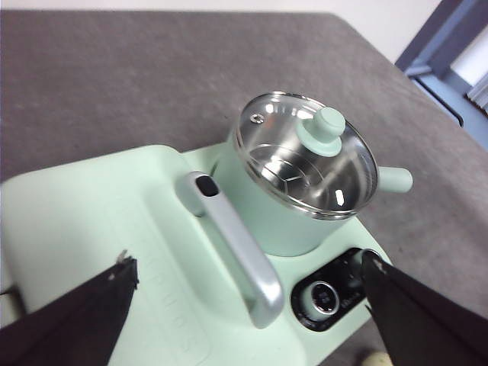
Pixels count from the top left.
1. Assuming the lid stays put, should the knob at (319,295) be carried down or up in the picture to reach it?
up
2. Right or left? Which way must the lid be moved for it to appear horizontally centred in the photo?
left
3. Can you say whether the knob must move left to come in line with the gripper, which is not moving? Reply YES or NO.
YES
